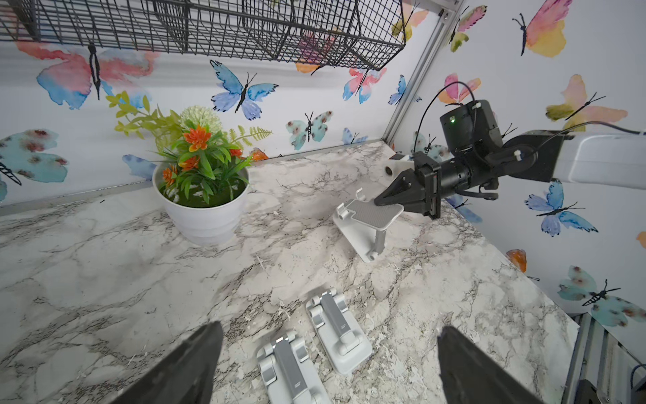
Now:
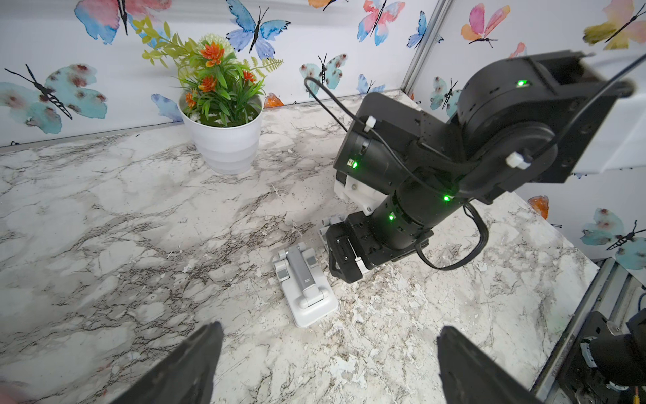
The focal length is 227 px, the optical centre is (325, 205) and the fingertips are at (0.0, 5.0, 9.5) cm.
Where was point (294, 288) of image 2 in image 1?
[282, 392]
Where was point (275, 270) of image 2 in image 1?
[260, 368]
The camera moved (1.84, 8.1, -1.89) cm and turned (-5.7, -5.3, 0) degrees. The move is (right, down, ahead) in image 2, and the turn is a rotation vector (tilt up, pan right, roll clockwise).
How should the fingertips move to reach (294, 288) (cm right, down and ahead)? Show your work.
Match in image 1: (282, 392)
Lens distortion: small
With the camera's turn undone = (282, 392) rotated by (5.7, 5.3, 0) degrees = (306, 355)
Parallax in y = 355 - 288 = 67 px
Pixels from centre = 355 - 205 = 150 px
Depth = (focal length * move down - pixels from centre * move ahead) / parallax = (227 * 8.1 - 150 * (-1.89)) / 67 = (1838.7 - (-283.5)) / 67 = 2122.2 / 67 = 31.7 cm
Right of the camera ≈ -4.4 cm
Down from the camera ≈ 10.8 cm
From the fingertips = (right, down, depth) - fingertips = (-4.4, 10.8, 31.7) - (0.0, 5.0, 9.5) = (-4.4, 5.8, 22.2) cm
Between the fingers? no
